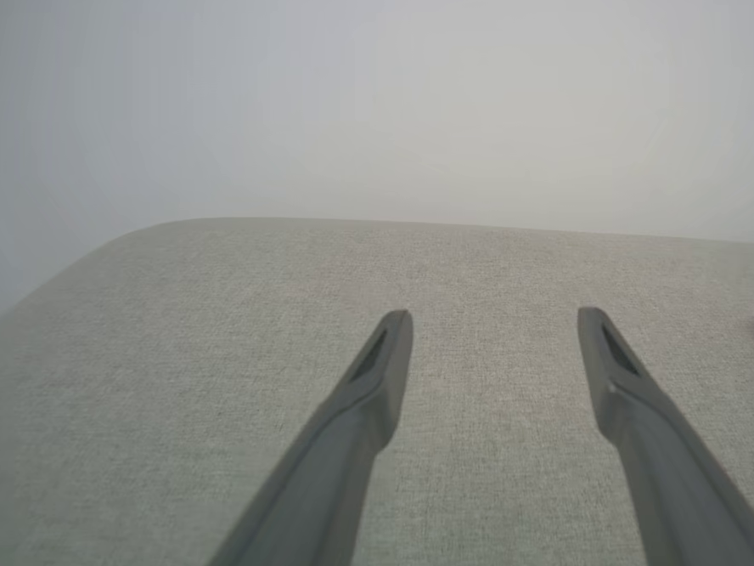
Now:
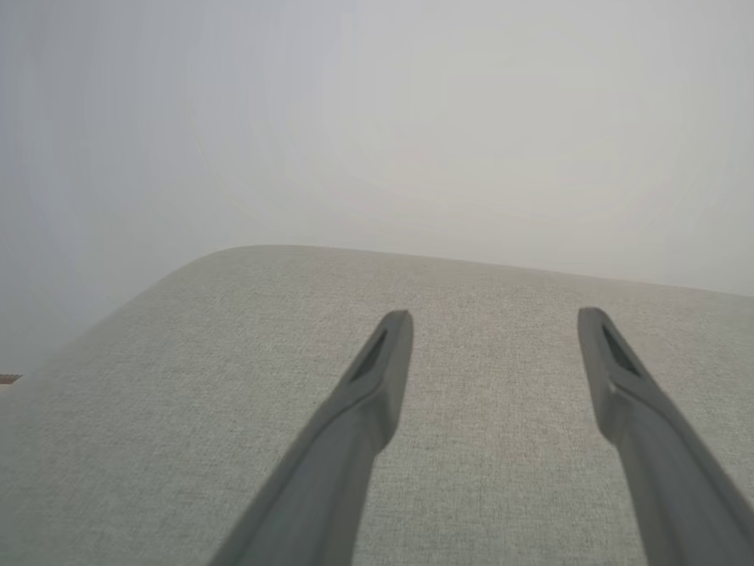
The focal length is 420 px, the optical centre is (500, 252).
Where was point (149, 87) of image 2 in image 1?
[37, 45]
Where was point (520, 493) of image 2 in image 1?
[475, 512]
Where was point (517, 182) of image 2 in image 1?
[478, 130]
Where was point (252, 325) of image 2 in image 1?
[153, 318]
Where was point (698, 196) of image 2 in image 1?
[678, 136]
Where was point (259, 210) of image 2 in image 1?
[187, 180]
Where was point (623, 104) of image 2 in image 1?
[592, 33]
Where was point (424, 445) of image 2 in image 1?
hidden
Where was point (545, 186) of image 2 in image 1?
[509, 133]
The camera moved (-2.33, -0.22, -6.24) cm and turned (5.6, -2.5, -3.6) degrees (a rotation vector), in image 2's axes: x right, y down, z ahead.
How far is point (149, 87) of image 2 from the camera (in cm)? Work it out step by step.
Same point in image 1: (37, 45)
Lens distortion: too large to triangulate
Depth by eye ≈ 60.0 cm
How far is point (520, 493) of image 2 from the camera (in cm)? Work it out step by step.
Same point in image 1: (475, 512)
Lens distortion: small
Corrected for the turn = (475, 512) rotated by (-5.6, 2.5, 3.6) degrees = (474, 570)
Parallax in y = 570 - 493 = 77 px
Pixels from centre = 570 - 252 = 318 px
Depth = (focal length × move down - pixels from centre × move ahead) / parallax = (420 × (-0.22) - 318 × (-6.24)) / 77 = (-92.4 - (-1984.32)) / 77 = 1891.92 / 77 = 24.6 cm
